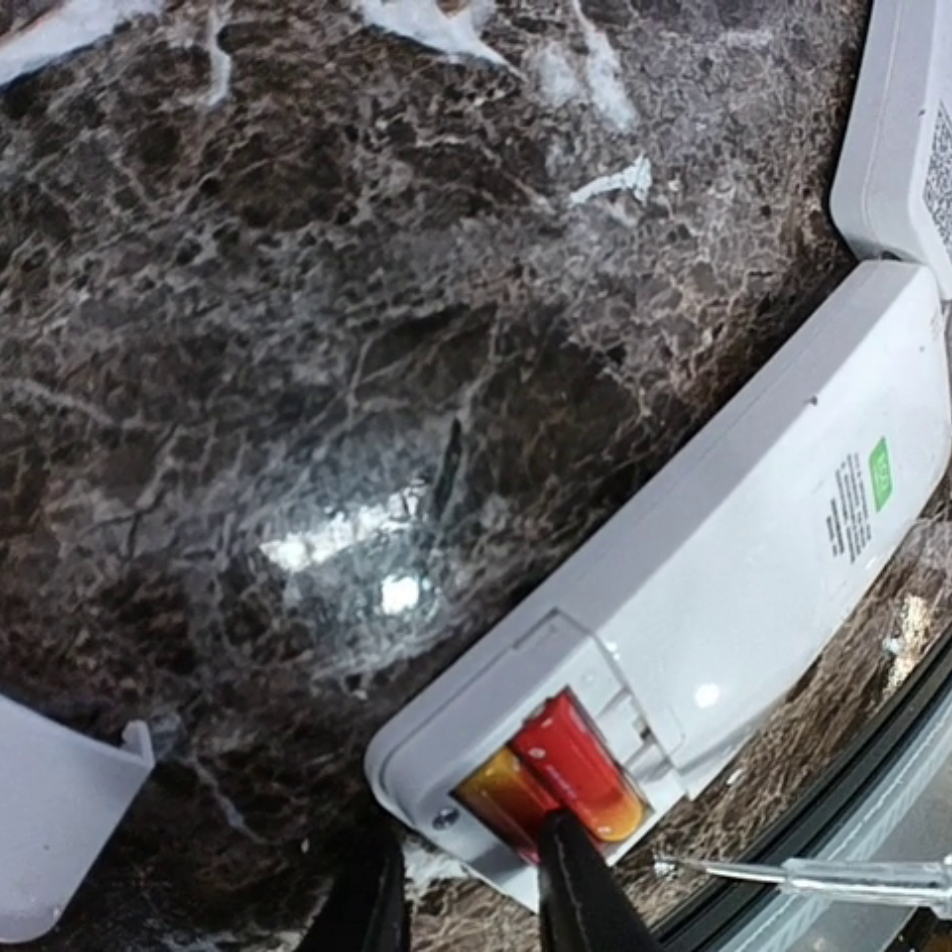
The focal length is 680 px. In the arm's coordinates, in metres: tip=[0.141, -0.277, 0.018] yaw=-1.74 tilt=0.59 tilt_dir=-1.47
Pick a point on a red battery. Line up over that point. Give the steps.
Red battery: at (558, 744)
Where the gripper would land: (475, 839)
Error right in the picture ≈ 0.010 m
Error up in the picture ≈ 0.018 m
Picture right, in the arm's axes = (cos(yaw), sin(yaw)) = (cos(-1.74), sin(-1.74)) = (-0.168, -0.986)
Picture up, in the arm's axes = (-sin(yaw), cos(yaw)) = (0.986, -0.168)
Move = error right * picture right + error up * picture up = 0.010 * (-0.168, -0.986) + 0.018 * (0.986, -0.168) = (0.016, -0.013) m
Target = tip + move = (0.141, -0.277) + (0.016, -0.013) = (0.157, -0.290) m
Length of the move = sqrt(0.016^2 + (-0.013)^2) = 0.021 m
Lined up before moving (within 0.02 m)? 0.021 >= 0.02, so no
